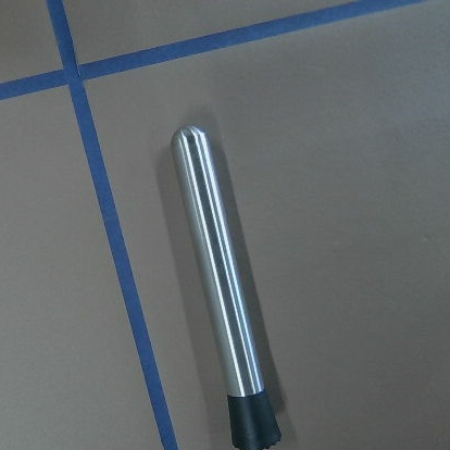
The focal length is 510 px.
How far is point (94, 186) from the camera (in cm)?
32.6
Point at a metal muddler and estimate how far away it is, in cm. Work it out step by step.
Position in the image: (252, 419)
Edges: (180, 129), (259, 449)
Span in pixels = √((259 - 180)² + (449 - 129)²) = 330 px
True span ≈ 20.7 cm
Depth = focal length · true span / span in pixels = 510 · 20.7 / 330 = 32.0 cm
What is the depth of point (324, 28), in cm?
33.1
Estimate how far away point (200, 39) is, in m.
0.325
